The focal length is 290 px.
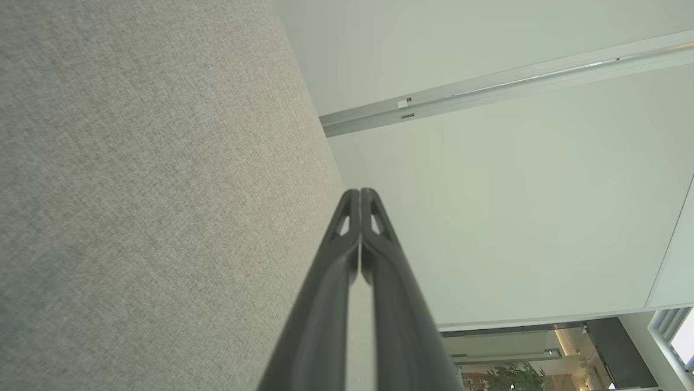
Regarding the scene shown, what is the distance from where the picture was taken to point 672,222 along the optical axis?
80.0 centimetres

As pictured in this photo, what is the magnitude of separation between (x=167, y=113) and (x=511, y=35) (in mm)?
689

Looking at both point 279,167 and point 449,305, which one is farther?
point 449,305

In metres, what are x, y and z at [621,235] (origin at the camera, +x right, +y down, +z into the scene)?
(0.843, 0.123, 0.851)

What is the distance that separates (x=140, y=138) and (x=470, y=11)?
665 millimetres

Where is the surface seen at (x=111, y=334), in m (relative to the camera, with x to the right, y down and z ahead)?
(-0.110, 0.065, 0.135)

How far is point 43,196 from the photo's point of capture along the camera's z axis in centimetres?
11.4

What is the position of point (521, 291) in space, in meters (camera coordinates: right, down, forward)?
(0.649, 0.355, 1.067)

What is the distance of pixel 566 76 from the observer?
0.619 metres

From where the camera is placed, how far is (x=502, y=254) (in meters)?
0.976

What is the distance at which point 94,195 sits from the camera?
131mm

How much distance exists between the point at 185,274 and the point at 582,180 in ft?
3.147

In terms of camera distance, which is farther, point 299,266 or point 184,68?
point 299,266

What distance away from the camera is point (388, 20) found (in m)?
0.613

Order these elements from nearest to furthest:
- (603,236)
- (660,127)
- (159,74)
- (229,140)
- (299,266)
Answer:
1. (159,74)
2. (229,140)
3. (299,266)
4. (660,127)
5. (603,236)

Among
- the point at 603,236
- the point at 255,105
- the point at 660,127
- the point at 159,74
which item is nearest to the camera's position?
the point at 159,74

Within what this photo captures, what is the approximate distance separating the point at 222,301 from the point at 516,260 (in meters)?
1.042

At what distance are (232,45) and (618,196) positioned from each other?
1.030 metres

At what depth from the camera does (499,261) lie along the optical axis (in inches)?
39.33

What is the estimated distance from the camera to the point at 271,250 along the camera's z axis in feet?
0.837

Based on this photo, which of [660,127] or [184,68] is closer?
[184,68]

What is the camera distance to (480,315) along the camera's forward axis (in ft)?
3.903

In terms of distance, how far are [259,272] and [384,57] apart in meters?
0.597
